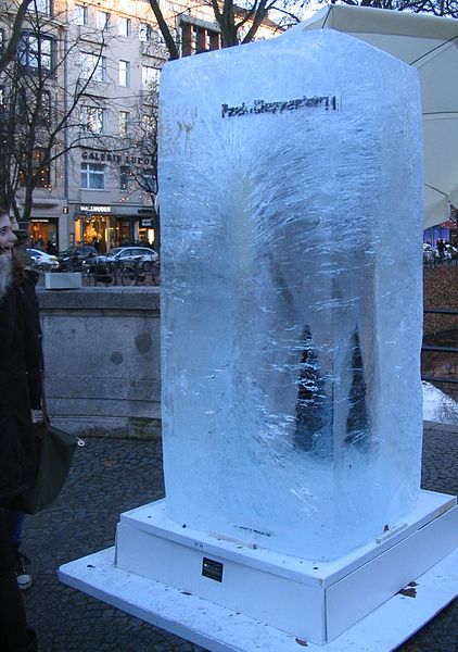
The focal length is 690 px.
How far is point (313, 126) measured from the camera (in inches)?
113

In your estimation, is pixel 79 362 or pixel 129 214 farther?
pixel 129 214

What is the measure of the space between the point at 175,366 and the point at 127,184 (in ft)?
171

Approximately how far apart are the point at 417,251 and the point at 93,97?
19864 millimetres

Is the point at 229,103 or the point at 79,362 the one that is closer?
the point at 229,103

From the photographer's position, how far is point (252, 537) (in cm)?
320

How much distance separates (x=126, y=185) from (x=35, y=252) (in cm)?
2591

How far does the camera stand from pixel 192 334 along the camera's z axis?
3365 millimetres

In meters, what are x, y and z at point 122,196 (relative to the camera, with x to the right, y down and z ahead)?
(-8.35, -10.14, 53.53)

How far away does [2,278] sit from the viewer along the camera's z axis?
2885mm

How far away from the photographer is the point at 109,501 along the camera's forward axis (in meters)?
4.79

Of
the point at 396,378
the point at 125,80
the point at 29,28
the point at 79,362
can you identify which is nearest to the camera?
the point at 396,378

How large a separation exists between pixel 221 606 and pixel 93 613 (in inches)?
25.2

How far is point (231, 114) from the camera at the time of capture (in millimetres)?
3123

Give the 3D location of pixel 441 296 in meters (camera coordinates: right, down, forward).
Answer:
(6.91, -0.97, 22.30)

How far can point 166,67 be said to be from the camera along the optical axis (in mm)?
3389

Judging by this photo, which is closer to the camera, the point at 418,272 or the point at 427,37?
the point at 418,272

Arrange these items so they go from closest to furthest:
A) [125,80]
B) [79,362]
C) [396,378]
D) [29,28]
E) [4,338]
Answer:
1. [4,338]
2. [396,378]
3. [79,362]
4. [29,28]
5. [125,80]

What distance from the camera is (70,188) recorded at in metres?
49.3

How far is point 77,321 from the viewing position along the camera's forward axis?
20.6 feet

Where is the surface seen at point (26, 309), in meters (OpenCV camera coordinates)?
(-0.92, -0.08, 3.12)

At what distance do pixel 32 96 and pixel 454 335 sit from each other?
51.5 ft

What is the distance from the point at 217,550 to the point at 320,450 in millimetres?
692
